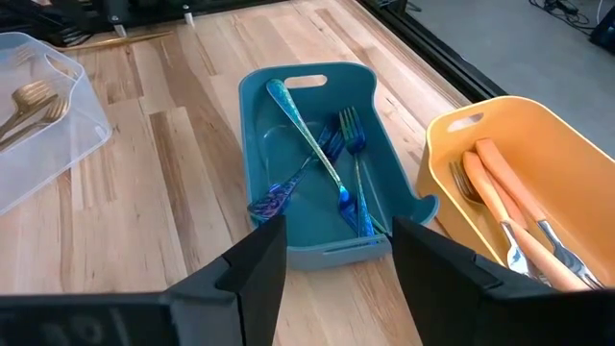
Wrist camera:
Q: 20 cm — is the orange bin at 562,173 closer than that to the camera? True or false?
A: false
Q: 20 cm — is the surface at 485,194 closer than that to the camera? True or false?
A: false
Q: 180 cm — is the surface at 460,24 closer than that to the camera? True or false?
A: false
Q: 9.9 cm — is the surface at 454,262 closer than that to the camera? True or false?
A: true
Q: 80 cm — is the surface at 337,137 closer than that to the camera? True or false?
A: true
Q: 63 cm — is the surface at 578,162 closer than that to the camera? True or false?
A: true
